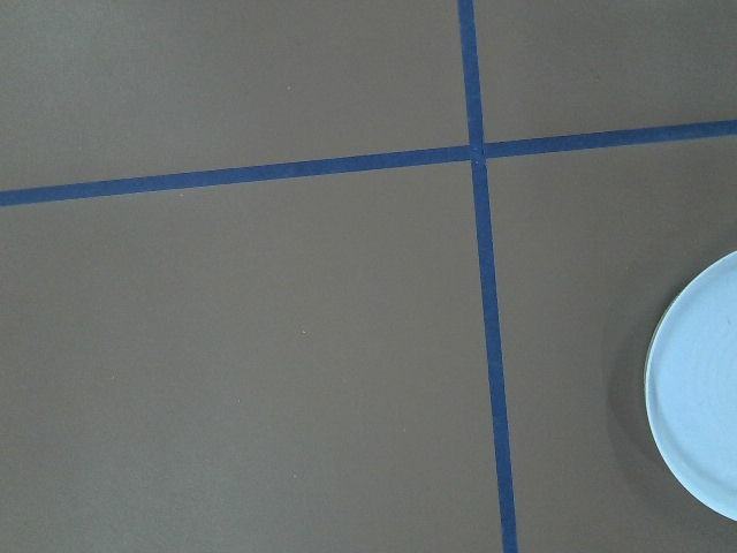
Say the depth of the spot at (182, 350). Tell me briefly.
About 373 mm.

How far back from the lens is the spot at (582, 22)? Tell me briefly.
It's 352 mm away.

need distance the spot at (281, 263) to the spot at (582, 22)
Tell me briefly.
Roughly 252 mm in a straight line.

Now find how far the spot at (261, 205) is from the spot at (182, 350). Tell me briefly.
They're about 114 mm apart.

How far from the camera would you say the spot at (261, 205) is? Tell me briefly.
Close to 366 mm.

